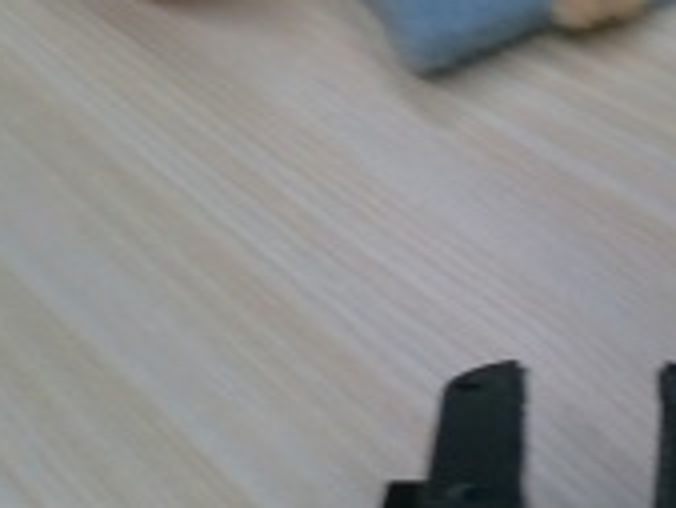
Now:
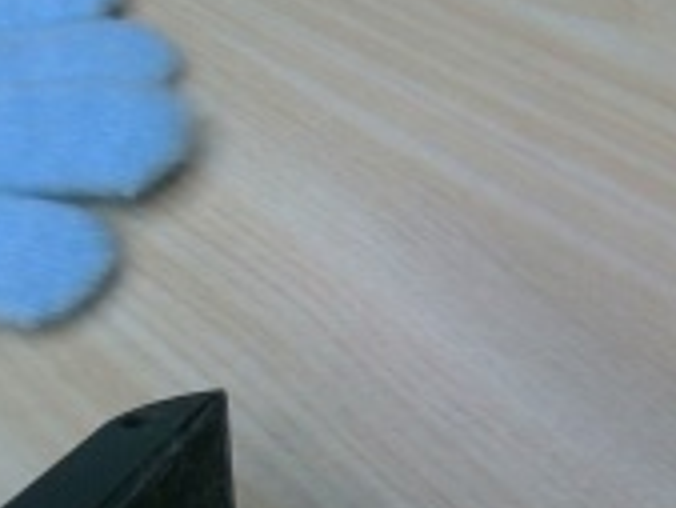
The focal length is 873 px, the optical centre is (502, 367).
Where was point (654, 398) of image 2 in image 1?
out of view
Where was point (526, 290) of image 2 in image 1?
out of view
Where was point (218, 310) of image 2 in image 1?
[473, 341]
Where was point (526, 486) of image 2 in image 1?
out of view
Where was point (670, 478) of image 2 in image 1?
out of view
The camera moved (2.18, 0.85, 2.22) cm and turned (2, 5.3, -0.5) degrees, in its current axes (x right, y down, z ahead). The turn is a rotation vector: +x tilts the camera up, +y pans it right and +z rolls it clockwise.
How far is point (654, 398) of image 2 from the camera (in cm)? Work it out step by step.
Match in image 1: out of view, so can't triangulate
Depth: about 11.6 cm
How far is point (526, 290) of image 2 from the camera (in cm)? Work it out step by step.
Match in image 1: out of view, so can't triangulate
Depth: about 12.5 cm
